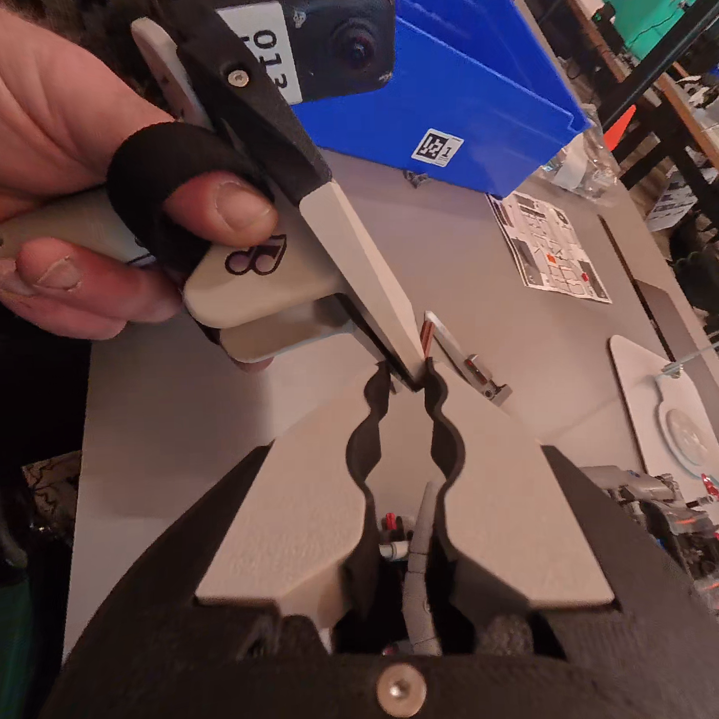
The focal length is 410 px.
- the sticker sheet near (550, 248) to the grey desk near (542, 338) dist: 155 mm.
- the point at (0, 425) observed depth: 172 mm.
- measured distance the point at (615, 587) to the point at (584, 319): 430 mm.
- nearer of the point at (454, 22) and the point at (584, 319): The point at (584, 319).
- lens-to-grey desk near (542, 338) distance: 370 mm.
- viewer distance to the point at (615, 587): 57 mm.
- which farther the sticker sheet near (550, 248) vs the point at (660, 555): The sticker sheet near (550, 248).
